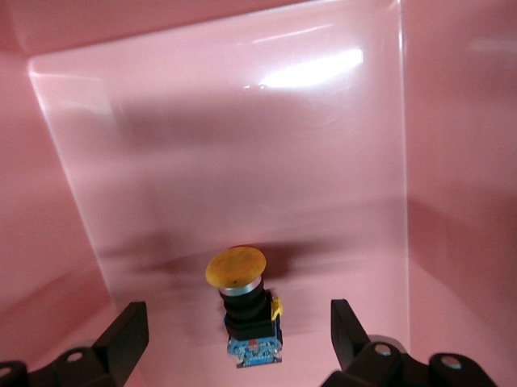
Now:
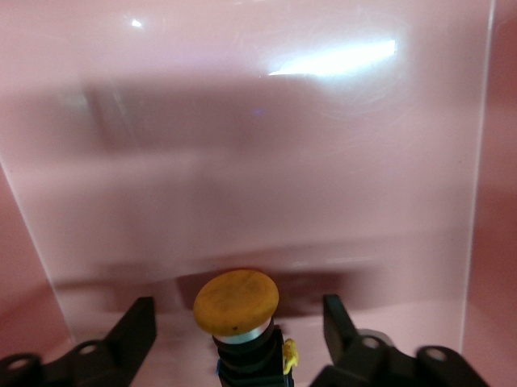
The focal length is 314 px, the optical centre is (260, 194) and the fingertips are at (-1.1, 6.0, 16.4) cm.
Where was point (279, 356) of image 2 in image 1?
[269, 309]
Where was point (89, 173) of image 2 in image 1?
[121, 168]
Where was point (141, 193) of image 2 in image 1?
[159, 182]
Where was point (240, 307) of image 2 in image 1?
[238, 269]
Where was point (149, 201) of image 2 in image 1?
[166, 188]
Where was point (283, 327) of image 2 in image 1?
[272, 291]
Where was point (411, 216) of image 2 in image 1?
[364, 193]
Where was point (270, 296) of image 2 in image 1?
[259, 261]
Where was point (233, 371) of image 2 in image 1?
[234, 318]
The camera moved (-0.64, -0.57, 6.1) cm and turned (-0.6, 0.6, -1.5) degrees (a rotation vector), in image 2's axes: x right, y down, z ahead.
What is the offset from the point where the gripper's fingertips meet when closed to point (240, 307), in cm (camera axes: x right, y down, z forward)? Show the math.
Same point in image 1: (238, 269)
Lens distortion: small
Corrected for the turn = (238, 269) rotated by (0.6, -0.6, 1.5) degrees = (233, 265)
Disparity in y = 265 - 307 = -42 px
Pixels from centre = 265 - 194 = 71 px
Depth = (focal length * move down - pixels from centre * move ahead) / disparity = (314 * (-0.57) - 71 * 6.1) / (-42) = (-178.98 - 433.1) / (-42) = -612.08 / (-42) = 14.6 cm
Right of the camera = (x - centre x) * depth / focal length = (240 - 260) * 14.6 / 314 = -0.9 cm
Down from the camera = (y - centre y) * depth / focal length = (307 - 194) * 14.6 / 314 = 5.3 cm
From the fingertips = (right, down, depth) - fingertips = (-0.9, 5.3, 14.6) - (-1.1, 6.0, 16.4) = (0.2, -0.7, -1.8) cm
Would the fingertips close on that exact spot? yes
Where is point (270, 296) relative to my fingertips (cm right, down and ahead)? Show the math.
Same point in image 1: (259, 261)
Lens distortion: small
Corrected for the turn = (259, 261) rotated by (0.6, -0.6, 1.5) degrees = (254, 257)
Disparity in y = 257 - 296 = -39 px
Pixels from centre = 257 - 194 = 63 px
Depth = (focal length * move down - pixels from centre * move ahead) / disparity = (314 * (-0.57) - 63 * 6.1) / (-39) = (-178.98 - 384.3) / (-39) = -563.28 / (-39) = 14.4 cm
Right of the camera = (x - centre x) * depth / focal length = (270 - 260) * 14.4 / 314 = 0.5 cm
Down from the camera = (y - centre y) * depth / focal length = (296 - 194) * 14.4 / 314 = 4.7 cm
From the fingertips = (right, down, depth) - fingertips = (0.5, 4.7, 14.4) - (-1.1, 6.0, 16.4) = (1.6, -1.3, -2.0) cm
Would the fingertips close on that exact spot? maybe
